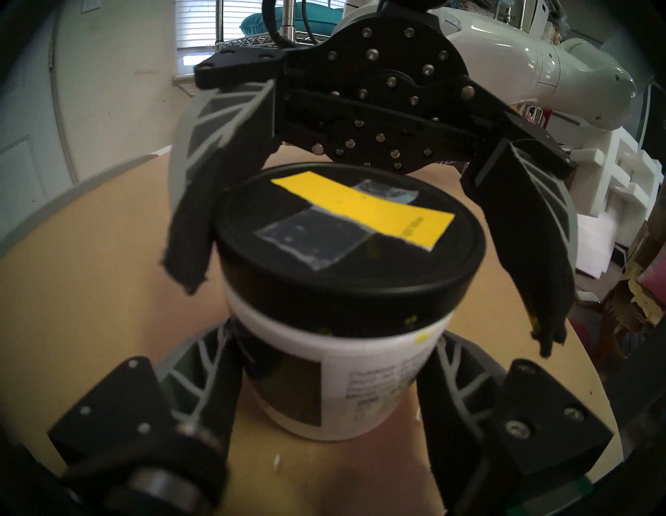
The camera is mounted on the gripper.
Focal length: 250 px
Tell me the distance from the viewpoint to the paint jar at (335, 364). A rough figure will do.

About 6cm

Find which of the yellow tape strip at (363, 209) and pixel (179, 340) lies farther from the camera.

Pixel (179, 340)

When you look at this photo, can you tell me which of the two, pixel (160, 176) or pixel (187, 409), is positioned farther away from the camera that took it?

Pixel (160, 176)

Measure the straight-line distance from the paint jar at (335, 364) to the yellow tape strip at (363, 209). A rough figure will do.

About 4cm

